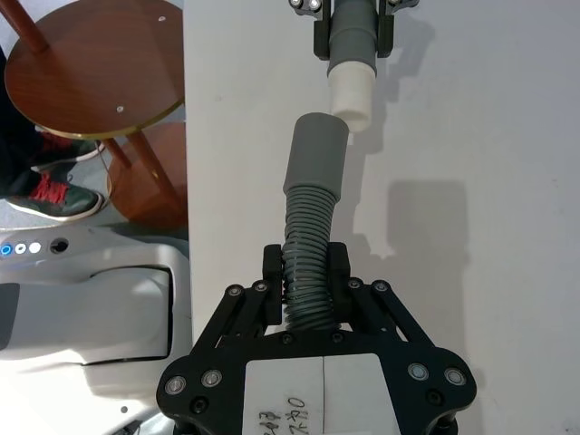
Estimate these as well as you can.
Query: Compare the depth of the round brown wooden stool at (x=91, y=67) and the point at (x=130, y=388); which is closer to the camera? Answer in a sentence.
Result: Measured from the camera, the closer of the round brown wooden stool at (x=91, y=67) and the point at (x=130, y=388) is the point at (x=130, y=388).
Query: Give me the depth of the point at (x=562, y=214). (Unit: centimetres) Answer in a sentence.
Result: The camera sees the point at (x=562, y=214) at a depth of 20.3 cm.
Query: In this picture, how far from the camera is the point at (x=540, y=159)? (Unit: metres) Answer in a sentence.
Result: The z-distance from the camera to the point at (x=540, y=159) is 0.221 m.
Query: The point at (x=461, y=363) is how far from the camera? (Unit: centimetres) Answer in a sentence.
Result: The point at (x=461, y=363) is at a depth of 10.9 cm.
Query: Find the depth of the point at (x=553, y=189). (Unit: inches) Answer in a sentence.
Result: The estimated depth of the point at (x=553, y=189) from the camera is 8.3 in.
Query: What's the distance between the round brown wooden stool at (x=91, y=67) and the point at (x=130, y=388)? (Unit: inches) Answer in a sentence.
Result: The estimated distance from the point at (x=130, y=388) to the round brown wooden stool at (x=91, y=67) is 21.3 in.
